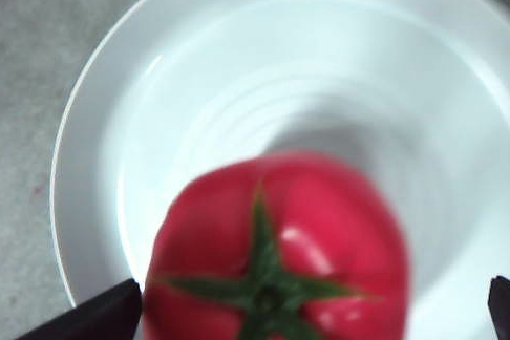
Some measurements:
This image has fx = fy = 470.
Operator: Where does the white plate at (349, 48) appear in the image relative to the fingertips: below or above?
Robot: The white plate at (349, 48) appears above the fingertips in the image.
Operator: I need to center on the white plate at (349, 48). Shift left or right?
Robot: Right for the white plate at (349, 48).
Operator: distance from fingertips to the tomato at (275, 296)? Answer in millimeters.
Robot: It measures 27 mm.
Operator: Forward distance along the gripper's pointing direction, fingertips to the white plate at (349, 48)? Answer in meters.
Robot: 0.070 m forward.
